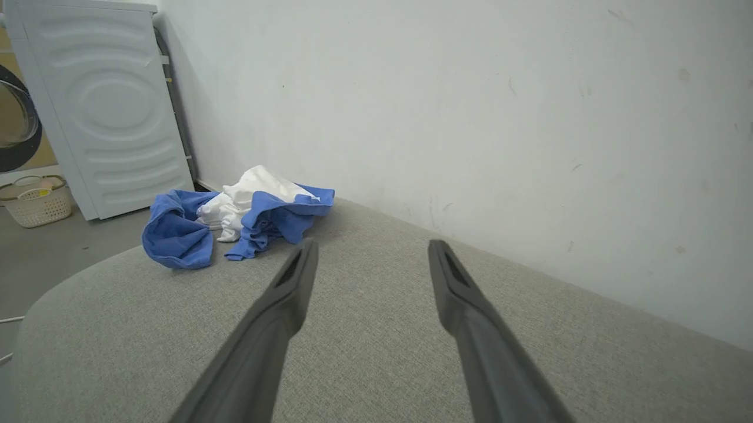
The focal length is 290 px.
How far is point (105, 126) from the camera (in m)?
1.190
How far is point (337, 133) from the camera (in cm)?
73.8
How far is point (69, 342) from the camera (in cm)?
28.7
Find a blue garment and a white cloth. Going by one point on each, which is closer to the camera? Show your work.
Blue garment: pixel (176, 238), depth ≈ 39.2 cm
White cloth: pixel (220, 213), depth ≈ 43.4 cm
Compare the depths: 39.2 < 43.4
Closer to the camera: blue garment
